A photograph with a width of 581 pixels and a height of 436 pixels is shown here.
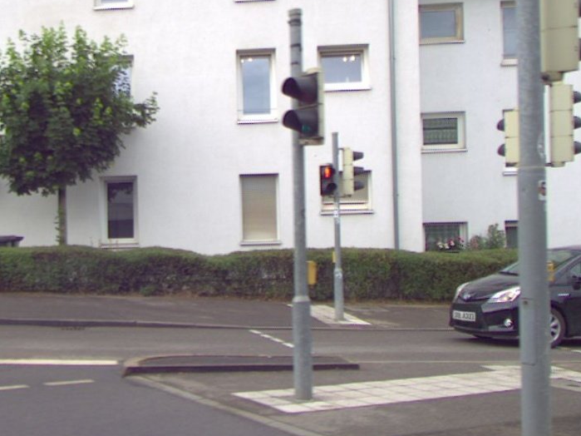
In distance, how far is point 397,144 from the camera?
1921 centimetres

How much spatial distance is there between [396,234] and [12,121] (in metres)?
8.84

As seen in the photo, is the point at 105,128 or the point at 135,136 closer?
the point at 105,128

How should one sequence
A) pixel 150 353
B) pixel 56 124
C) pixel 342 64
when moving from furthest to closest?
1. pixel 342 64
2. pixel 56 124
3. pixel 150 353

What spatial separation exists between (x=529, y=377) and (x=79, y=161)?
36.3 ft

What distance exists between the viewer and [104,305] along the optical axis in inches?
588

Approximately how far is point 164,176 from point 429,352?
9.58 metres

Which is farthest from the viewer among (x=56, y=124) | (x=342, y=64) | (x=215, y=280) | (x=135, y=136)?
(x=342, y=64)

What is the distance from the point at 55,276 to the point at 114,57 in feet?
15.5

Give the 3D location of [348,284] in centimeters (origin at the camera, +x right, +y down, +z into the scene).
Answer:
(123, 145, 1907)

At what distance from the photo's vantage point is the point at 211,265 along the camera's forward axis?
1724cm

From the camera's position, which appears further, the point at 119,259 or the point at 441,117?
the point at 441,117

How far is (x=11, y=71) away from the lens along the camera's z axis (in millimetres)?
16111

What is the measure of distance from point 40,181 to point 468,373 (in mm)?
10598

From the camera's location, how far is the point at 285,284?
58.1 feet

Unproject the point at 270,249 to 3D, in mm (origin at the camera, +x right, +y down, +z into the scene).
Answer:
(-466, 632, 17695)

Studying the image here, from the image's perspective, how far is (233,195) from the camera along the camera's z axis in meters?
19.1

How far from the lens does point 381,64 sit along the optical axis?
19322 mm

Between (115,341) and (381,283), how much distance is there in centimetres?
869

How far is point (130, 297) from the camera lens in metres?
16.2

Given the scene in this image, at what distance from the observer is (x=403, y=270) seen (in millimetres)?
18249

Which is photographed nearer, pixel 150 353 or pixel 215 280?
pixel 150 353

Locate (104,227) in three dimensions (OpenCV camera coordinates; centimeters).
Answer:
(-439, 22, 1904)
